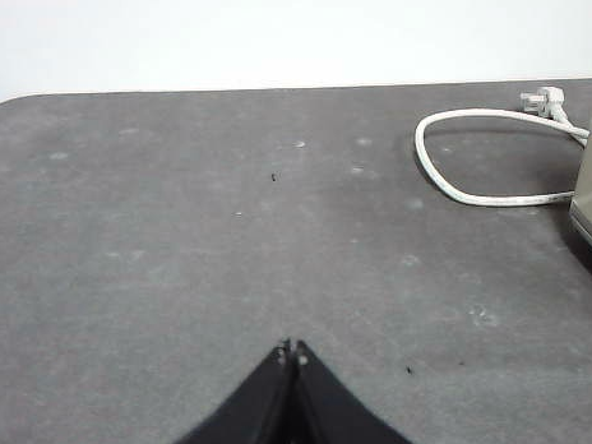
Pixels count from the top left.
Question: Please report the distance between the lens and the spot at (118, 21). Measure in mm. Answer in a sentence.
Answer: From the lens, the spot at (118, 21) is about 729 mm away.

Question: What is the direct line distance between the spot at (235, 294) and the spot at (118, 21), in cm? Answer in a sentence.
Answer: A straight line from the spot at (235, 294) to the spot at (118, 21) would be 50 cm long.

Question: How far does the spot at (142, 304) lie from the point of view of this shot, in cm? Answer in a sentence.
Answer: The estimated depth of the spot at (142, 304) from the camera is 36 cm.

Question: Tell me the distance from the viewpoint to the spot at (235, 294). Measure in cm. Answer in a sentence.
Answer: The estimated depth of the spot at (235, 294) from the camera is 37 cm.

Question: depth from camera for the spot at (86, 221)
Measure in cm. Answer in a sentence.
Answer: The z-distance from the camera to the spot at (86, 221) is 46 cm.

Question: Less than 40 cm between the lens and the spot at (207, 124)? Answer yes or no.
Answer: No.

